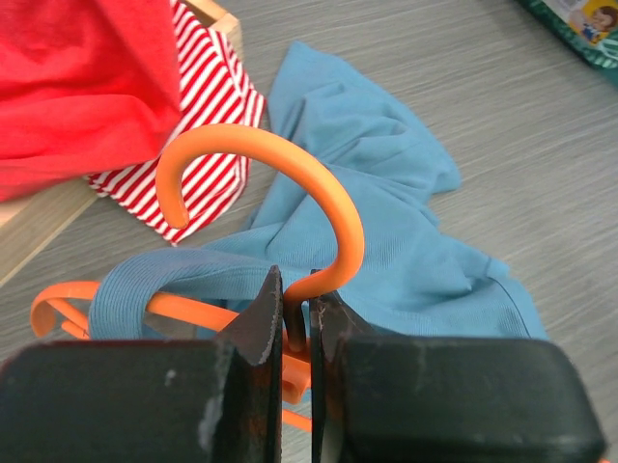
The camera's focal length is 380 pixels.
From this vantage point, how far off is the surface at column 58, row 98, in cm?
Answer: 22.7 cm
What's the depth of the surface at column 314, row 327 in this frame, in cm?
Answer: 9.0 cm
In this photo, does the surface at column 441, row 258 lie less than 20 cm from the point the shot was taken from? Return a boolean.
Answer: false
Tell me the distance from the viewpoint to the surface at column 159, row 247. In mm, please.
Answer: 316 mm
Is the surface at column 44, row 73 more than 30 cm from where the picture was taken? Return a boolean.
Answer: false
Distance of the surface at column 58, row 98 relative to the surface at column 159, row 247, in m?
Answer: 0.132 m
